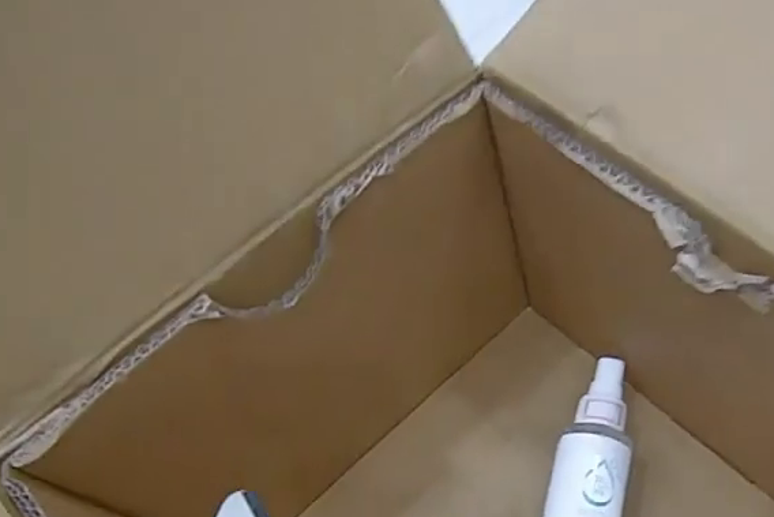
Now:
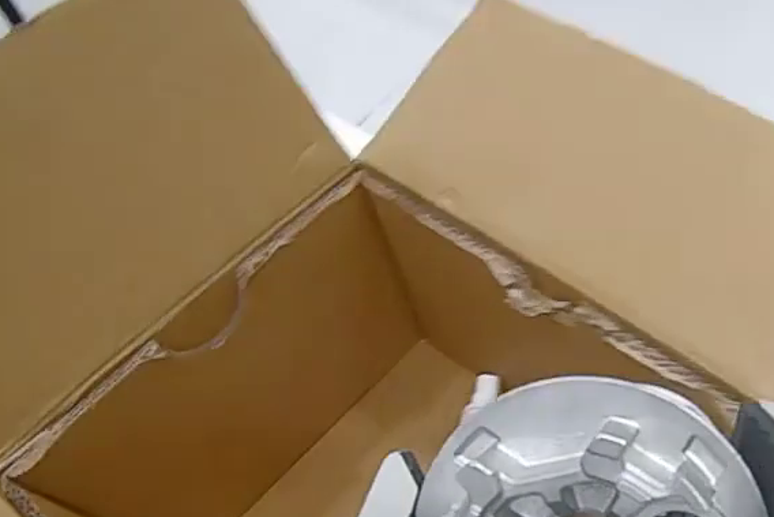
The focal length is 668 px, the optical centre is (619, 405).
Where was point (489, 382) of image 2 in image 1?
[613, 368]
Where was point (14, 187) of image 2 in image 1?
[20, 65]
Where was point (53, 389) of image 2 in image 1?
[69, 352]
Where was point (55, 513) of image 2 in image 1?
[66, 516]
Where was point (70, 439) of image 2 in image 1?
[93, 419]
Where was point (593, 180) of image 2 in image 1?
out of view
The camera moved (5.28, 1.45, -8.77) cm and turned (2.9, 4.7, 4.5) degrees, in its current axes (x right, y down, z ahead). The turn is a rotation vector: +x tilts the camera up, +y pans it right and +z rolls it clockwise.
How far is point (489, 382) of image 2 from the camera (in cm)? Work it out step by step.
In image 1: (613, 368)
Lens distortion: small
Corrected for the turn = (613, 368) rotated by (-2.9, -4.7, -4.5) degrees = (557, 404)
Shift in x = 557 − 489 = 68 px
Pixels from centre = 557 − 619 = -62 px
Depth = (focal length × move right − pixels from centre × move ahead) / shift = (668 × 5.28 − (-62) × (-8.77)) / 68 = (3527.04 − 543.74) / 68 = 2983.3 / 68 = 43.9 cm
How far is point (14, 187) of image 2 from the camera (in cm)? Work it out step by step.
In image 1: (20, 65)
Lens distortion: too large to triangulate
Depth ≈ 25.0 cm
